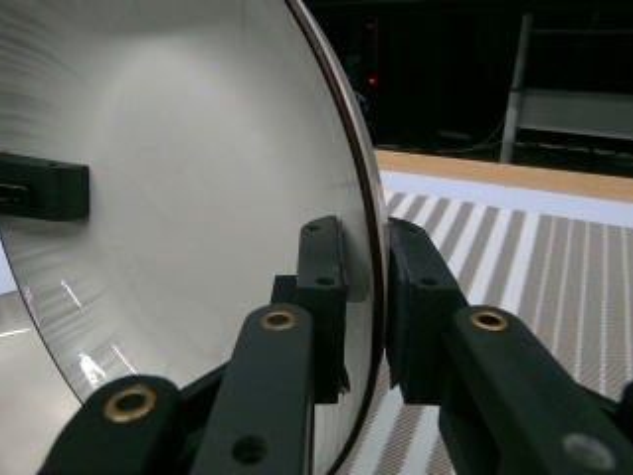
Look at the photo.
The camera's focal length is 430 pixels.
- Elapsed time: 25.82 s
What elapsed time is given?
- 25.82 s
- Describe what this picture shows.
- A black two-fingered gripper holds the rim of a large, round, shiny, pale grey object above a surface with a striped grey and white covering, with a dark area in the background.
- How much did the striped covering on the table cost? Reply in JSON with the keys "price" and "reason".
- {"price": null, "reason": "The photo does not show what the covering cost."}
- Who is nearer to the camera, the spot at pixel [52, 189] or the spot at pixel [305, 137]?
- The spot at pixel [305, 137]
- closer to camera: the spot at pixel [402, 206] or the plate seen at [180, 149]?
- The plate seen at [180, 149]
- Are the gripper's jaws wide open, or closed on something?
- Closed on something
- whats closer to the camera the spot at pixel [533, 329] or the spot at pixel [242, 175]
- The spot at pixel [242, 175]
